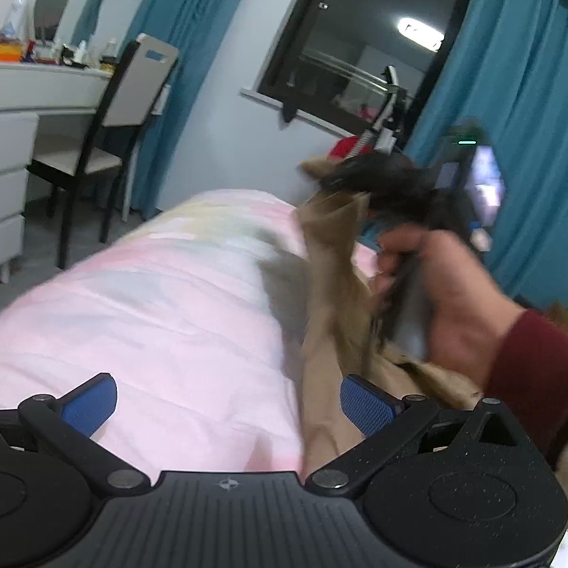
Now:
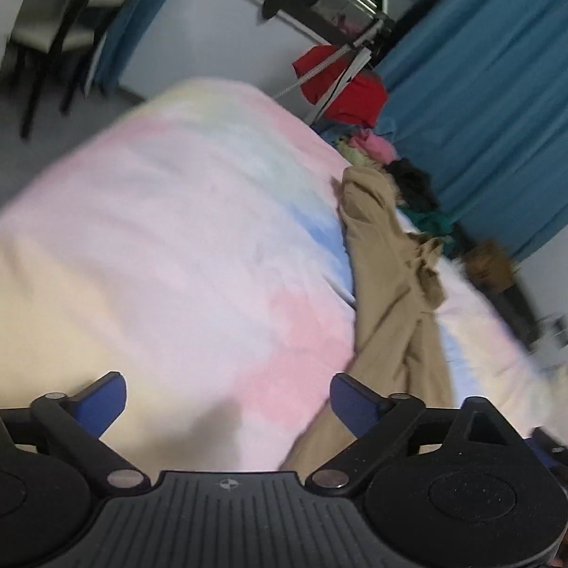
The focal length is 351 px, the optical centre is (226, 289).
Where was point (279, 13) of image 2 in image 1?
[299, 113]
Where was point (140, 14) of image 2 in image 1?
[166, 134]
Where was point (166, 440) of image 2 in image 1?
out of view
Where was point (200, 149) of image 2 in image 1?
[168, 272]
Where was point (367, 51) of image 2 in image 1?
[388, 132]
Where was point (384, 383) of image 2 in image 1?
hidden
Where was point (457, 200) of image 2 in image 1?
[513, 271]
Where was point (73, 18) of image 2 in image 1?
[91, 142]
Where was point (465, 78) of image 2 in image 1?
[492, 135]
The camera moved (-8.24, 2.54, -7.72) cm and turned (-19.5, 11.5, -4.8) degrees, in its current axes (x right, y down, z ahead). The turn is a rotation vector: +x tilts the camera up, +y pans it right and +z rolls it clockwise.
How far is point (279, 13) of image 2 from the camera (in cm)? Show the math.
Match in image 1: (299, 113)
Lens distortion: too large to triangulate
Estimated depth ≈ 124.2 cm
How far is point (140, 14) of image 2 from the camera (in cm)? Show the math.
Match in image 1: (166, 134)
Lens distortion: too large to triangulate
Estimated depth ≈ 125.6 cm
